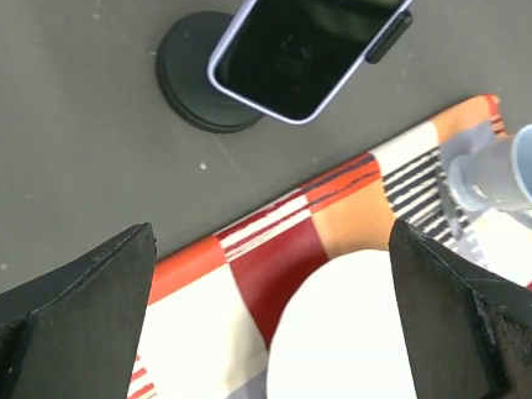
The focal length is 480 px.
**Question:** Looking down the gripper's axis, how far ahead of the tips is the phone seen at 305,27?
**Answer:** 6.0 in

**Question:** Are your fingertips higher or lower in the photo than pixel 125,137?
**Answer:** lower

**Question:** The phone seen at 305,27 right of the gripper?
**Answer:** yes

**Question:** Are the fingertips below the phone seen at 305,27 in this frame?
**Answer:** yes

